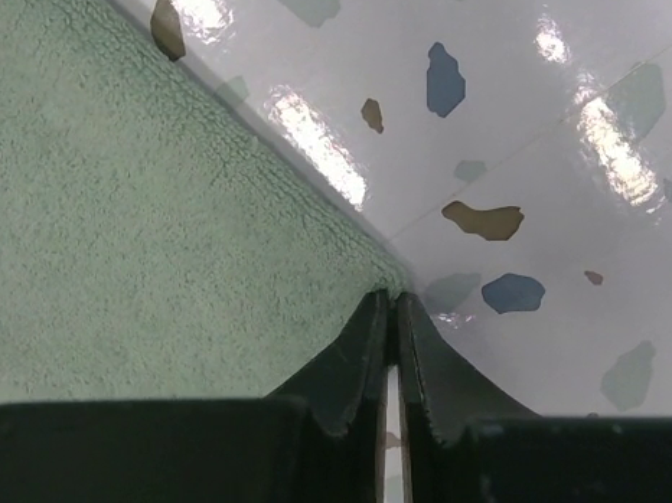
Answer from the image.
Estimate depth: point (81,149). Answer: ~15.0 cm
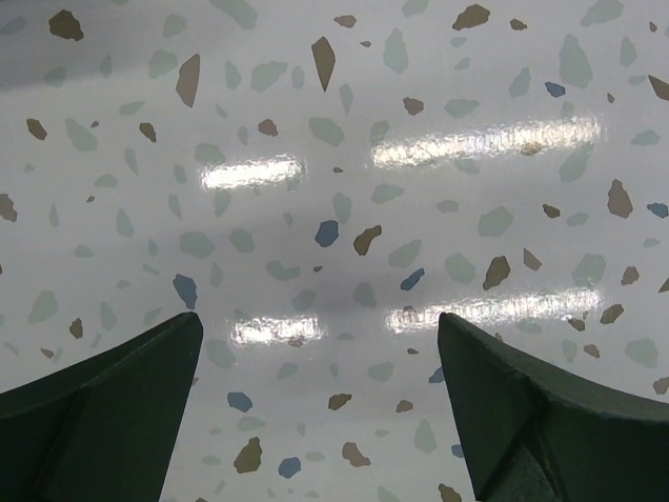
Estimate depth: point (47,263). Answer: ~24.3 cm
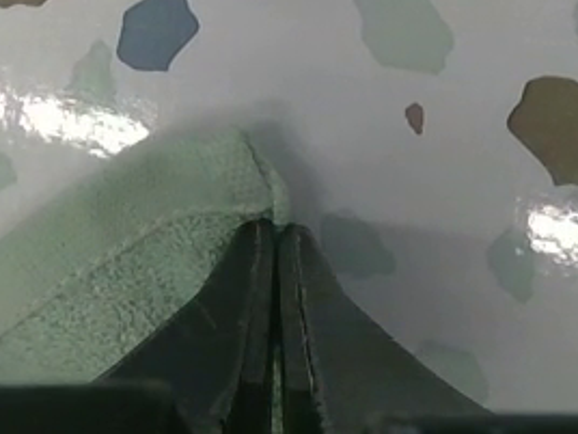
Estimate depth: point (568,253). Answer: ~14.6 cm
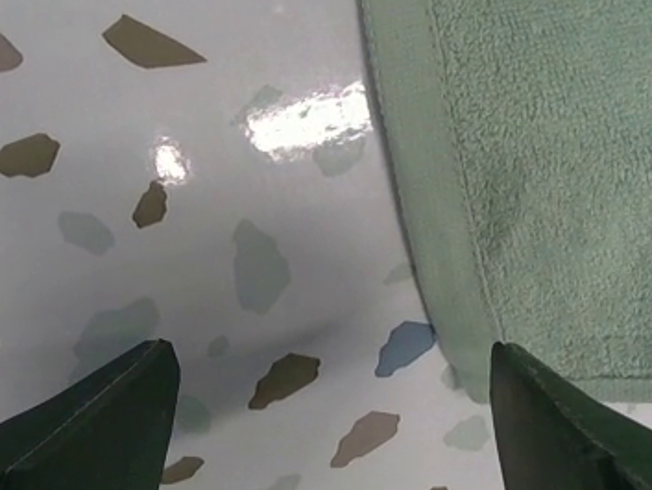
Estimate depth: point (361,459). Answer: ~19.0 cm
